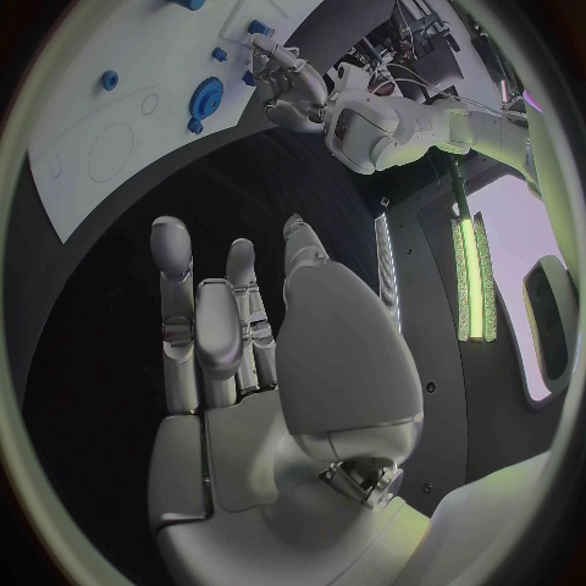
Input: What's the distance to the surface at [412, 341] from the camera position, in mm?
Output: 1165 millimetres
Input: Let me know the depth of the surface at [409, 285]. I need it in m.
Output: 1.45 metres
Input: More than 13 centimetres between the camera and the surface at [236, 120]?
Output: Yes
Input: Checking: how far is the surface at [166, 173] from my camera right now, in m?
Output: 0.24 metres
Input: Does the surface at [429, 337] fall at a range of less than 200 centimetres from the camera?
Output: Yes
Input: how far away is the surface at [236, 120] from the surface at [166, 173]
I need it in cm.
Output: 19 centimetres
